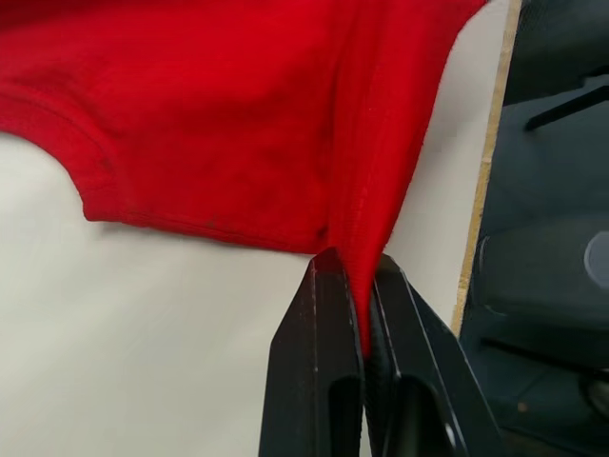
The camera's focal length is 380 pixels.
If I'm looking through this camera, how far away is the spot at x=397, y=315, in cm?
6.4 cm
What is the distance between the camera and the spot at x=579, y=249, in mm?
319 mm
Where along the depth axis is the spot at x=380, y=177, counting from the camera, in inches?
2.8 in
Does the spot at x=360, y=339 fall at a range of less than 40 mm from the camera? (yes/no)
no
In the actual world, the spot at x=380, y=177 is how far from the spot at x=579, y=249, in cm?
33.5 cm
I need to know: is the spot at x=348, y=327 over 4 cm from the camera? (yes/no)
yes
